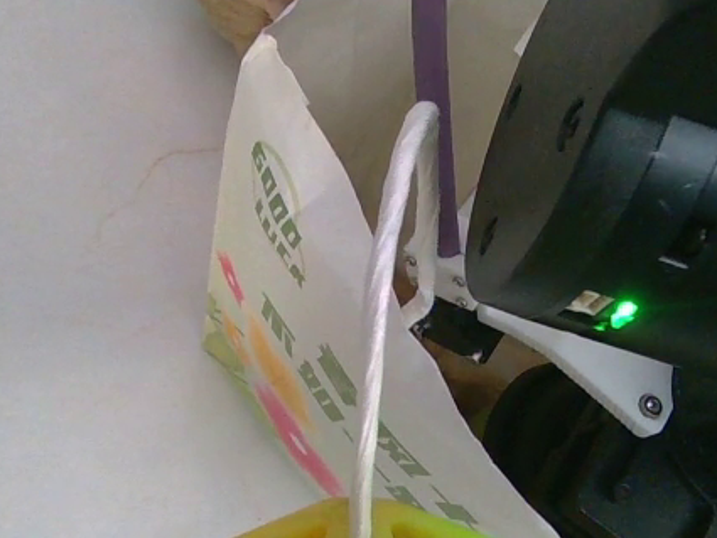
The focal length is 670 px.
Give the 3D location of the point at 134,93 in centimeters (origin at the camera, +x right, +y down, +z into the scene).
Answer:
(-14.6, -11.4, 43.1)

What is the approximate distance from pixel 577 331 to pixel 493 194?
0.100ft

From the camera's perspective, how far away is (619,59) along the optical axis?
72 mm

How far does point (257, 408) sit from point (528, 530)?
0.24m

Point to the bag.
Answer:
[301, 373]

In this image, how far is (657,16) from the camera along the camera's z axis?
66mm

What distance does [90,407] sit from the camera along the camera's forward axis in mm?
350

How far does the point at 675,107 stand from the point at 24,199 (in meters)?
0.39

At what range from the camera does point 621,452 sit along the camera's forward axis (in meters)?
0.17

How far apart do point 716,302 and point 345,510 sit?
52 millimetres

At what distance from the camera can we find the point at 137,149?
417 mm

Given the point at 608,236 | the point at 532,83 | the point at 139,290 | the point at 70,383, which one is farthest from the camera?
the point at 139,290

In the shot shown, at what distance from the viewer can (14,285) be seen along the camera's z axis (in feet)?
1.19

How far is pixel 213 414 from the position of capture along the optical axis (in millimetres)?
366

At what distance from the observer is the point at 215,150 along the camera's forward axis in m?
0.43

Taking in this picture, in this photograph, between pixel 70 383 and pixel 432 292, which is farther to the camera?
pixel 70 383

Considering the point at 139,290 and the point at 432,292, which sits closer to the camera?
the point at 432,292

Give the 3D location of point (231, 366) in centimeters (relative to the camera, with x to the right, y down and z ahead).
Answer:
(-7.0, 5.4, 36.6)
